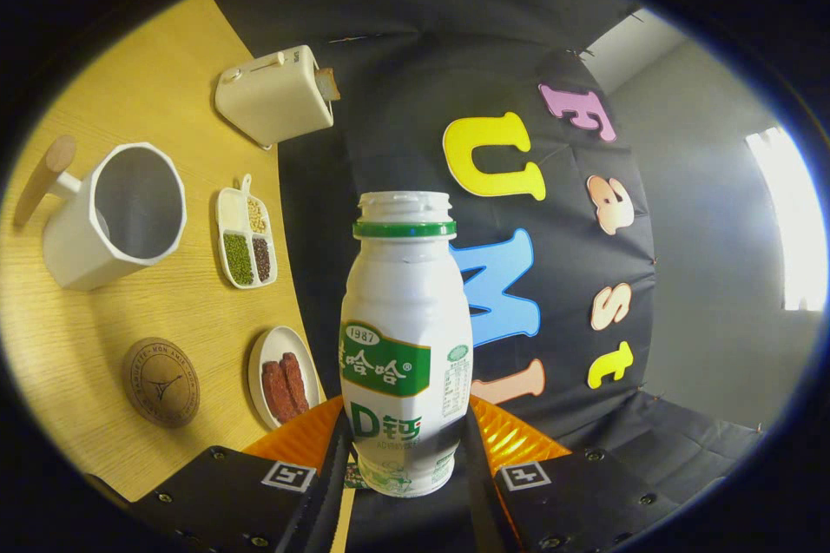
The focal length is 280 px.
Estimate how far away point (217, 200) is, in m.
0.392
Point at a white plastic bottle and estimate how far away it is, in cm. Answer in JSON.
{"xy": [405, 334], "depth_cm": 9.2}
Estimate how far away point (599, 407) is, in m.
0.917
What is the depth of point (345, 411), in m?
0.122
